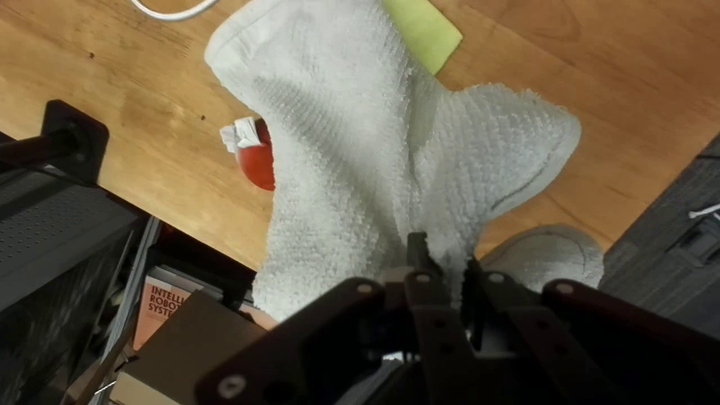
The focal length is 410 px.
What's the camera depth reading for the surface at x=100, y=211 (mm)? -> 1329 millimeters
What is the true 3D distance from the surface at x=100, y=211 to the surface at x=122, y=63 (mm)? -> 1060 millimeters
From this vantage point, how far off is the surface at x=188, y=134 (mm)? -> 475 millimeters
